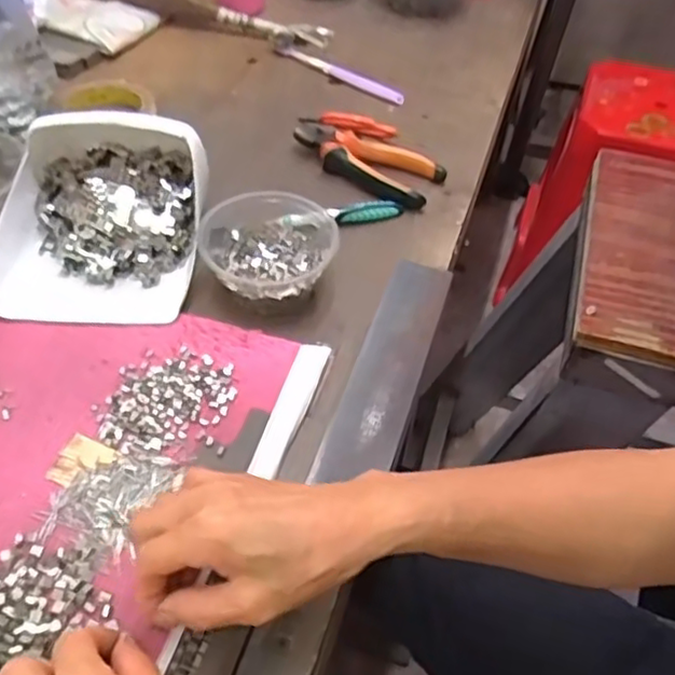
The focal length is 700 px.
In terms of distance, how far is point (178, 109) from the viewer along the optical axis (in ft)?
2.366

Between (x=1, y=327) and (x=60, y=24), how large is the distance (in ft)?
1.452

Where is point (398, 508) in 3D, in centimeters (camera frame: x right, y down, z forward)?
(3.1, 8.6, 34.9)

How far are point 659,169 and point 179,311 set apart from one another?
1.847ft

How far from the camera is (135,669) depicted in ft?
1.109

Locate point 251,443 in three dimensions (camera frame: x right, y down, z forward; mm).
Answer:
(-57, 70, 460)

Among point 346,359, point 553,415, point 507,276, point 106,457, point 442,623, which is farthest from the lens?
point 507,276

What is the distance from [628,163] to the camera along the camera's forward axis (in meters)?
0.777

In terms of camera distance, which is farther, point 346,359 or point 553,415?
point 553,415

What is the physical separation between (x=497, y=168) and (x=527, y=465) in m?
1.503

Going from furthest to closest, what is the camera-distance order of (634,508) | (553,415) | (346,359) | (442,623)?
1. (553,415)
2. (442,623)
3. (346,359)
4. (634,508)

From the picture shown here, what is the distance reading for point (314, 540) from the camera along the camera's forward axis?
13.16 inches

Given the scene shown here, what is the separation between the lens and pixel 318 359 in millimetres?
506

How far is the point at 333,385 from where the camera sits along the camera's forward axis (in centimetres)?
50.3

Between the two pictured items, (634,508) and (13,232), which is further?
(13,232)

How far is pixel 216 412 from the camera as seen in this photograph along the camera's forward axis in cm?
47.2

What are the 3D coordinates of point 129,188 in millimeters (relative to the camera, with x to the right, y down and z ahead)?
(-166, -120, 557)

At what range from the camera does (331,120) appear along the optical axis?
26.38 inches

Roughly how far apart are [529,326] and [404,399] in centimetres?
57.5

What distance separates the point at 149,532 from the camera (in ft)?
1.174

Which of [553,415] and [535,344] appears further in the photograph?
[535,344]

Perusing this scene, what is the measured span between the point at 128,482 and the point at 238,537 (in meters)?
0.136

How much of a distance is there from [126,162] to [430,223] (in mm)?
270
